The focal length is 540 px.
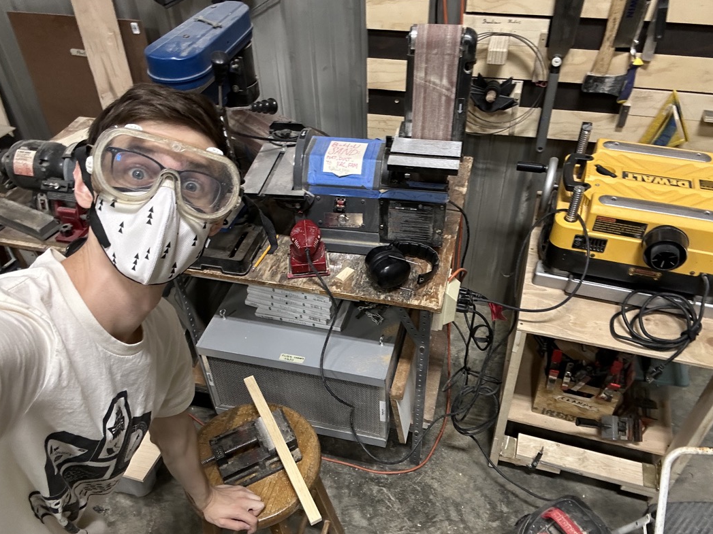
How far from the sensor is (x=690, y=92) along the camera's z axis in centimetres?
187

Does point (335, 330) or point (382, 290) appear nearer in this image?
point (382, 290)

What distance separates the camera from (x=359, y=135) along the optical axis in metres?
2.37

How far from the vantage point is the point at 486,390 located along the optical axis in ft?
7.67

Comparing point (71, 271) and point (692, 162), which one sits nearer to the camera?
point (71, 271)

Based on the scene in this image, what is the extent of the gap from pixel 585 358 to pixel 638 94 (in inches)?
37.8

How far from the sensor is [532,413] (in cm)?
202

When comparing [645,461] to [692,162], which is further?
[645,461]

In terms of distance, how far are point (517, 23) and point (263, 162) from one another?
100 cm

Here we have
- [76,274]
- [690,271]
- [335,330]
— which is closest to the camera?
[76,274]

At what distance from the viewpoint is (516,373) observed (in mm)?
1780

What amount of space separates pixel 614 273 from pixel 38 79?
2549mm

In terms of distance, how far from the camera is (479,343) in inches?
102

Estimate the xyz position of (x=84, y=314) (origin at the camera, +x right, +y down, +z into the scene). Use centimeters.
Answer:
(-43, 8, 84)

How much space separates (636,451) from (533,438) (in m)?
0.49

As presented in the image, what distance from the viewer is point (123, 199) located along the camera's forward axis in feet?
2.91

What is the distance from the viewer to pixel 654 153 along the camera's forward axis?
5.85ft

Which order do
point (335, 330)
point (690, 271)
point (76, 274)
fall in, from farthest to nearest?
point (335, 330)
point (690, 271)
point (76, 274)

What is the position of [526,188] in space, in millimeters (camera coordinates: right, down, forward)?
(727, -332, 2306)

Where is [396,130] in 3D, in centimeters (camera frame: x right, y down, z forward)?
(16, -56, 221)

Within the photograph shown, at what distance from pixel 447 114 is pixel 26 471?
4.58ft

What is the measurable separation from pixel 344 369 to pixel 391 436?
2.00 feet

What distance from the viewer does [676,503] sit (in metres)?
1.54
